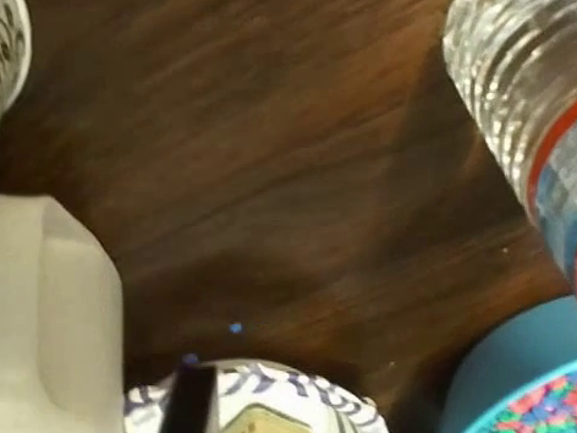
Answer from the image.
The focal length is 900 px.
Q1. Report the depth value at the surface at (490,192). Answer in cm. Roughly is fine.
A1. About 37 centimeters from the camera.

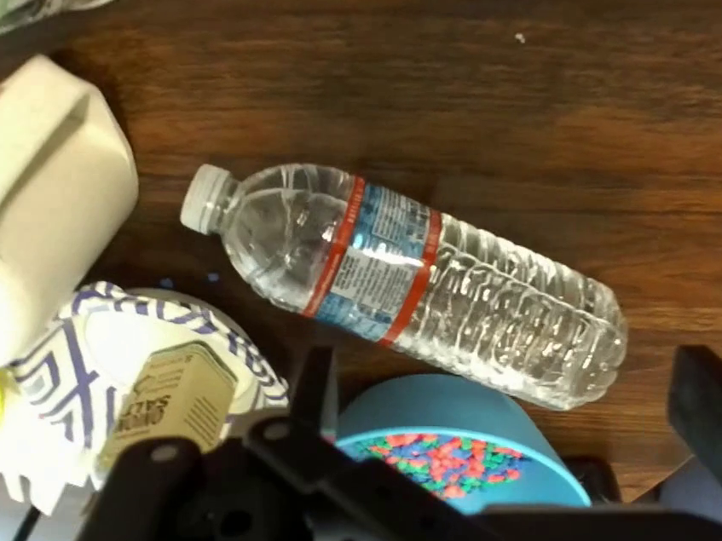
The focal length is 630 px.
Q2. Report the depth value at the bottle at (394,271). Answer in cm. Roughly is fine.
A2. About 22 centimeters from the camera.

